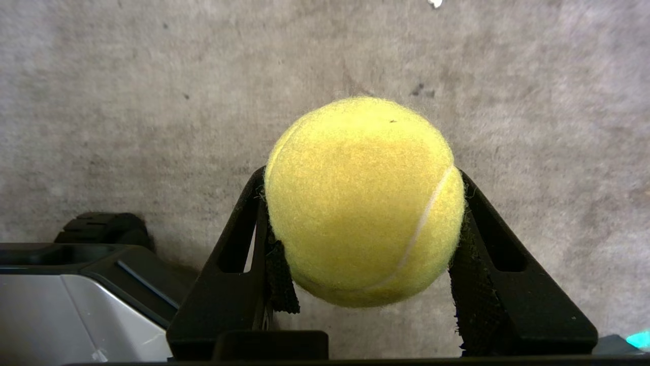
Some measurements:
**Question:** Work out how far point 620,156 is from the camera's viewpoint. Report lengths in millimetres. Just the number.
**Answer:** 490

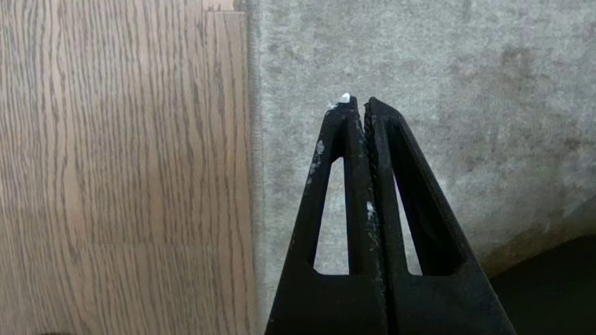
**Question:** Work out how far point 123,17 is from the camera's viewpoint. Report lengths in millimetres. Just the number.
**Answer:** 452

